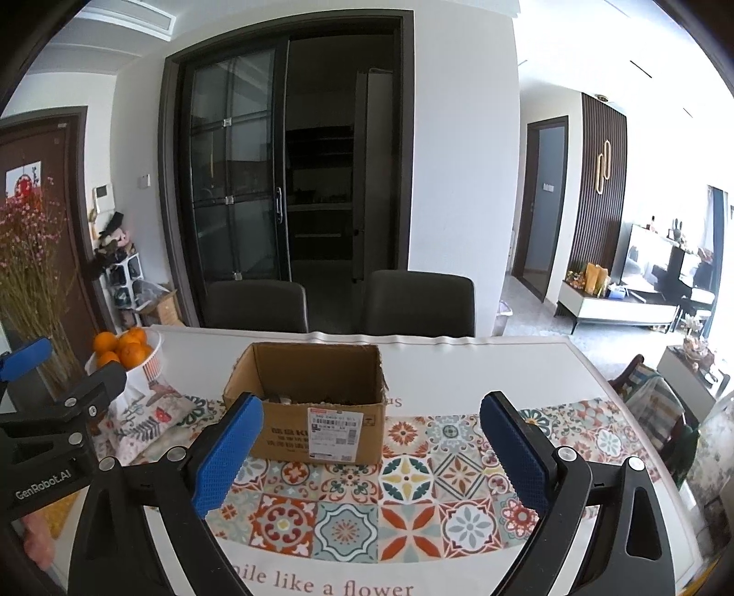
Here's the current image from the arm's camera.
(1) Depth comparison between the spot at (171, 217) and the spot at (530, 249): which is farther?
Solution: spot at (530, 249)
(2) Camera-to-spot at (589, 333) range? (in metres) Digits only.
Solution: 2.15
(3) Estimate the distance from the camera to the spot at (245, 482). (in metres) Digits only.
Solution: 0.38
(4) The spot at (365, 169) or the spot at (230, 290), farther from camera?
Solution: spot at (365, 169)
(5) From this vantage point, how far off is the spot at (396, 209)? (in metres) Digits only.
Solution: 1.52
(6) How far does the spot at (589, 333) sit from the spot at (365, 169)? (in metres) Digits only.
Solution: 2.48
